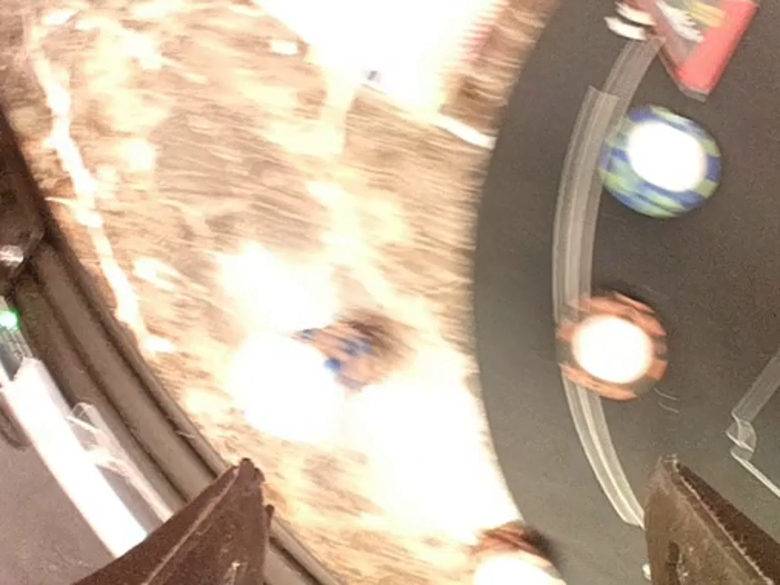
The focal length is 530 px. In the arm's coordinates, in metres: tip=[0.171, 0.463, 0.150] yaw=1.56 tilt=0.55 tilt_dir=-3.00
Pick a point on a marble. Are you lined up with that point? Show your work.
Marble: at (177, 122)
Where the gripper would land: (486, 378)
Error right in the image: about -0.165 m
Error up in the image: about 0.127 m
Image right, in the arm's axes = (cos(yaw), sin(yaw)) = (cos(1.56), sin(1.56)) = (0.011, 1.000)
Image up, in the arm's axes = (-sin(yaw), cos(yaw)) = (-1.000, 0.011)
Move = error right * image right + error up * image up = -0.165 * (0.011, 1.000) + 0.127 * (-1.000, 0.011) = (-0.129, -0.164) m
New position = tip + move = (0.171, 0.463) + (-0.129, -0.164) = (0.042, 0.299) m
Length of the move = sqrt((-0.129)^2 + (-0.164)^2) = 0.209 m
Lined up (within 0.02 m)? 0.209 >= 0.02, so no
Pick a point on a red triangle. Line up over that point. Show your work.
Red triangle: at (700, 16)
Where the gripper would land: (486, 378)
Error right in the image: about 0.108 m
Error up in the image: about 0.167 m
Image right, in the arm's axes = (cos(yaw), sin(yaw)) = (cos(1.56), sin(1.56)) = (0.011, 1.000)
Image up, in the arm's axes = (-sin(yaw), cos(yaw)) = (-1.000, 0.011)
Move = error right * image right + error up * image up = 0.108 * (0.011, 1.000) + 0.167 * (-1.000, 0.011) = (-0.166, 0.110) m
New position = tip + move = (0.171, 0.463) + (-0.166, 0.110) = (0.005, 0.573) m
Length of the move = sqrt((-0.166)^2 + 0.110^2) = 0.199 m
Lined up before the move (within 0.02 m)? 0.199 >= 0.02, so no
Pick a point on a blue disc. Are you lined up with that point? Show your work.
Blue disc: at (662, 160)
Where the gripper would land: (486, 378)
Error right in the image: about 0.076 m
Error up in the image: about 0.092 m
Image right, in the arm's axes = (cos(yaw), sin(yaw)) = (cos(1.56), sin(1.56)) = (0.011, 1.000)
Image up, in the arm's axes = (-sin(yaw), cos(yaw)) = (-1.000, 0.011)
Move = error right * image right + error up * image up = 0.076 * (0.011, 1.000) + 0.092 * (-1.000, 0.011) = (-0.091, 0.077) m
New position = tip + move = (0.171, 0.463) + (-0.091, 0.077) = (0.080, 0.540) m
Length of the move = sqrt((-0.091)^2 + 0.077^2) = 0.119 m
Lined up (within 0.02 m)? 0.119 >= 0.02, so no
